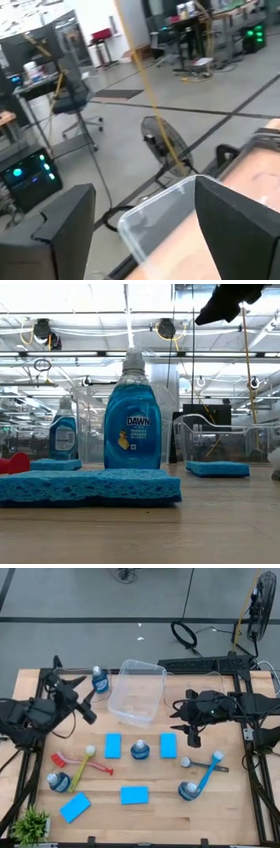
Query: Pixel (x=103, y=221) is how far from pixel (x=169, y=223)?
A. 1.0 m B. 1.4 m C. 0.7 m
Result: B.
Query: What distance separates pixel (x=239, y=162) from the camera?
A. 0.7 m B. 0.5 m
Result: A.
Query: For pixel (x=251, y=145) and pixel (x=169, y=223), whose distance to the camera is larger?
A. pixel (x=251, y=145) B. pixel (x=169, y=223)
Result: A.
Query: Say the depth of pixel (x=111, y=99).
A. 4.7 m B. 8.8 m
Result: A.
Query: Guess how far pixel (x=103, y=221) is from the lens.
A. 1.8 m B. 3.1 m C. 5.3 m
Result: A.
Query: Estimate, in the real 3D scene, the distance from pixel (x=15, y=159) to pixel (x=251, y=145).
A. 9.8 m B. 1.0 m C. 4.5 m D. 2.1 m
Result: D.
